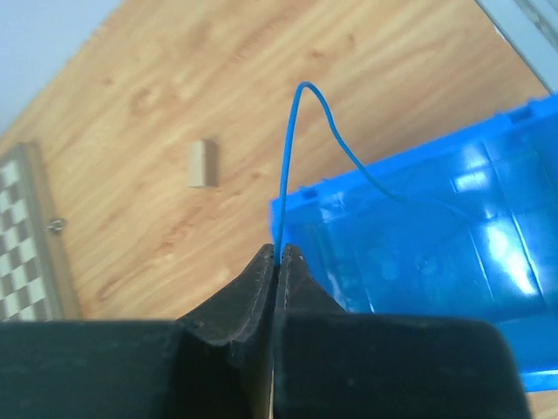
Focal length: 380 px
What's the camera depth reading for the spot at pixel (x=261, y=187)? Give it in mm. -> The camera is separated from the spot at pixel (x=261, y=187) by 407 millimetres.
Which has more distance from the camera: the spot at pixel (x=122, y=79) or the spot at pixel (x=332, y=305)? -> Given the spot at pixel (x=332, y=305) and the spot at pixel (x=122, y=79), the farther one from the lens is the spot at pixel (x=122, y=79).
How far off is the spot at pixel (x=400, y=82) from whoever took this picture? Give it in mm. -> The z-distance from the camera to the spot at pixel (x=400, y=82) is 345 millimetres.
depth from camera for the spot at pixel (x=289, y=56)
Give it in mm. -> The spot at pixel (x=289, y=56) lies at roughly 399 millimetres from the camera.
Estimate depth: the spot at pixel (x=316, y=285). Give it in mm. -> The photo places the spot at pixel (x=316, y=285) at a depth of 96 millimetres.
